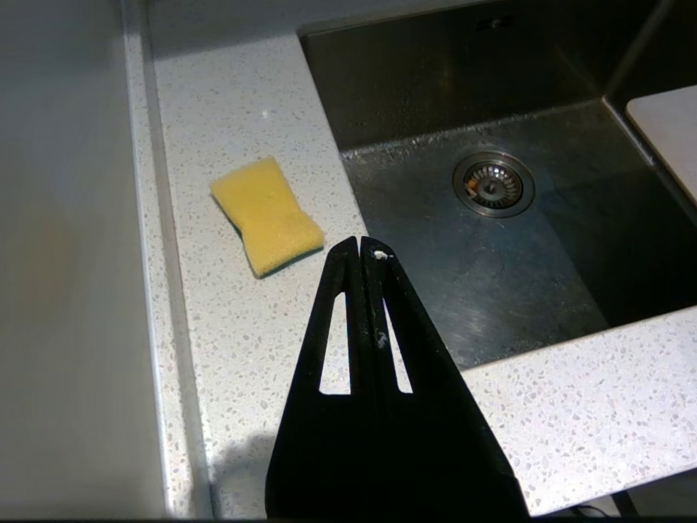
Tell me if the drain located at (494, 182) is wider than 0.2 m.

no

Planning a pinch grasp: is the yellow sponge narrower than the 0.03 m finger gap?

no

